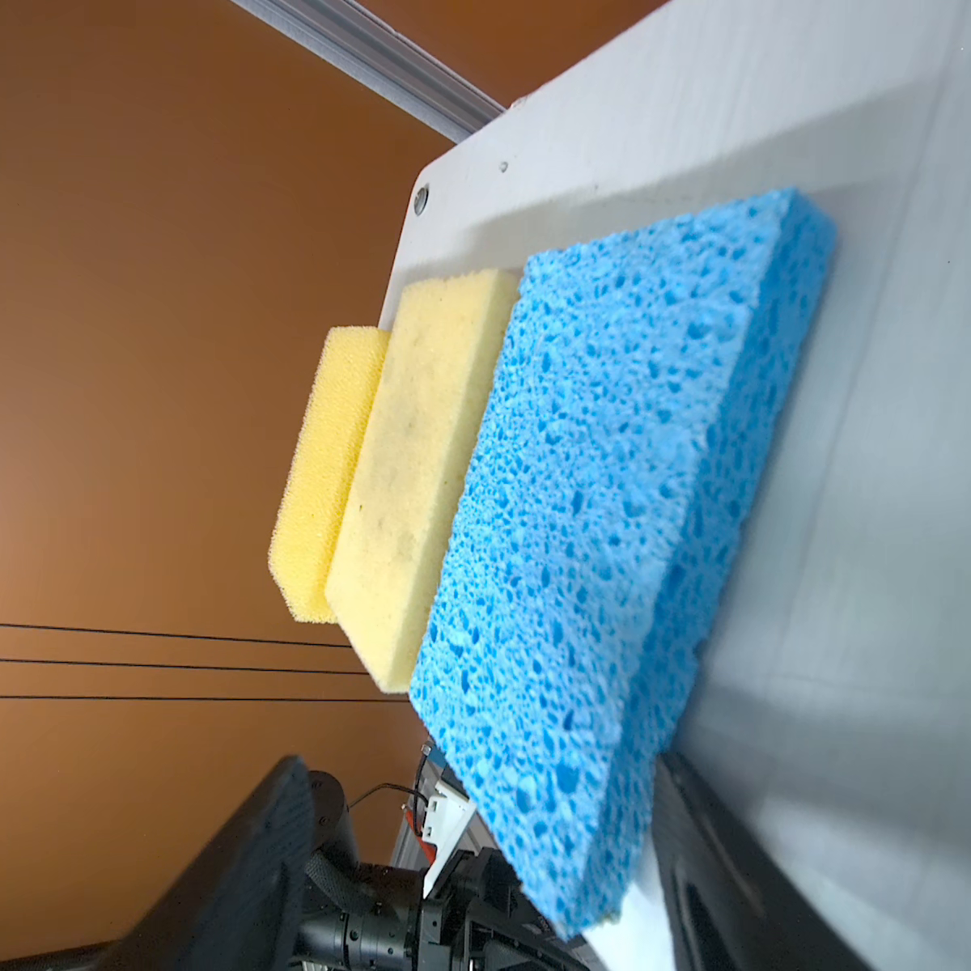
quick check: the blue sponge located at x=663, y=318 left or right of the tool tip right
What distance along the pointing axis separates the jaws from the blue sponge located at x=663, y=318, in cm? 4.0 cm
